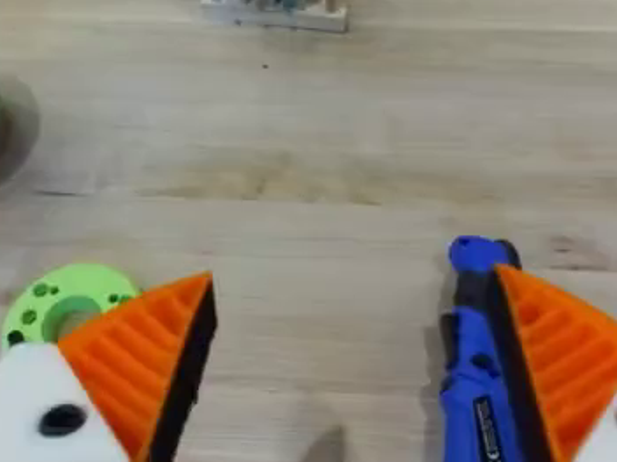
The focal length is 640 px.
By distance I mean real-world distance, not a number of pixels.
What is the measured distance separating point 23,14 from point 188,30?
0.15m

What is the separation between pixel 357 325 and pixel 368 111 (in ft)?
0.59

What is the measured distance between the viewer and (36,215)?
47.3cm

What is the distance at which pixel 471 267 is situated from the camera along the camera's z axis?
391 mm

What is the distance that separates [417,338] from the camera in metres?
0.41

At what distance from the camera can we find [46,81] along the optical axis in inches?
21.37

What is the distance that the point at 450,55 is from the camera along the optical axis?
529 mm

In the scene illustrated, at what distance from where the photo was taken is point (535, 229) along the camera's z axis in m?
0.44

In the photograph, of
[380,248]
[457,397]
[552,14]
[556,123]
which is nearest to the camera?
[457,397]

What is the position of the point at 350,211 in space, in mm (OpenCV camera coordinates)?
(30, -14, 458)

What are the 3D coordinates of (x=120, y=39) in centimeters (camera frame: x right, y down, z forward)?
(-16.1, -16.5, 56.4)

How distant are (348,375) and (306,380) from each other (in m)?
0.03

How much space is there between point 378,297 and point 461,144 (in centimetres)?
14.2

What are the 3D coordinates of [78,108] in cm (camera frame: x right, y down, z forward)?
(-18.4, -9.8, 52.5)

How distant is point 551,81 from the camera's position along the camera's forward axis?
1.665 feet

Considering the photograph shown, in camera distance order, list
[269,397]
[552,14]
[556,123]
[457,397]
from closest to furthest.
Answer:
1. [457,397]
2. [269,397]
3. [556,123]
4. [552,14]

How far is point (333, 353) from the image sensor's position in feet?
1.33

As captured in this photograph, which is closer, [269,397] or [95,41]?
[269,397]

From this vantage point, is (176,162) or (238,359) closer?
(238,359)

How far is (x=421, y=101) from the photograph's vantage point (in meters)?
0.51

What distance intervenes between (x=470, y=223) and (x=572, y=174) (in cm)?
8.7

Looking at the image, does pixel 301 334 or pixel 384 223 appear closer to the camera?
pixel 301 334

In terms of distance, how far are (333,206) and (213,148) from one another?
0.11 m
